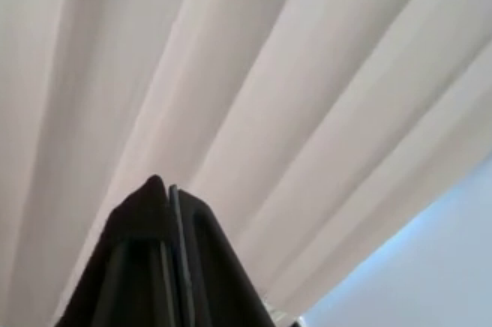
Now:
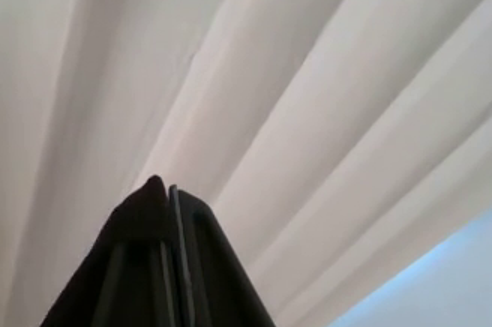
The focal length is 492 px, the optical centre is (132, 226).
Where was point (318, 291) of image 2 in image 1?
[306, 267]
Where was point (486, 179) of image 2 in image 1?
[456, 152]
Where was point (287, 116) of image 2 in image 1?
[262, 86]
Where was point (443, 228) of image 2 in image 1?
[420, 202]
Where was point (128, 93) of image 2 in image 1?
[117, 64]
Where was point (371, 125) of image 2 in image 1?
[341, 96]
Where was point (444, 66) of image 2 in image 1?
[403, 40]
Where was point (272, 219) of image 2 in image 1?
[256, 191]
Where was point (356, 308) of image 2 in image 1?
[343, 285]
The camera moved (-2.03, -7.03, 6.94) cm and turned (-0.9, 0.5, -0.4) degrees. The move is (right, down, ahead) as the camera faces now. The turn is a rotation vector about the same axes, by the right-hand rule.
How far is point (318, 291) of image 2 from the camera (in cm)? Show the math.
Same point in image 1: (306, 267)
Lens distortion: small
With the camera's turn undone = (306, 267) rotated by (0.9, -0.5, 0.4) degrees = (301, 260)
Shift in y = 260 − 291 = -31 px
Pixels from centre = 260 − 226 = 34 px
Depth = (focal length × move down − pixels from centre × move ahead) / shift = (492 × (-7.03) − 34 × 6.94) / (-31) = (-3458.76 − 235.96) / (-31) = -3694.72 / (-31) = 119.2 cm
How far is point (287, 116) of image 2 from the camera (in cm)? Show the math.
Same point in image 1: (262, 86)
Lens distortion: small
With the camera's turn undone = (262, 86) rotated by (0.9, -0.5, 0.4) degrees = (259, 79)
Shift in y = 79 − 116 = -37 px
Pixels from centre = 79 − 226 = -147 px
Depth = (focal length × move down − pixels from centre × move ahead) / shift = (492 × (-7.03) − (-147) × 6.94) / (-37) = (-3458.76 − (-1020.18)) / (-37) = -2438.58 / (-37) = 65.9 cm
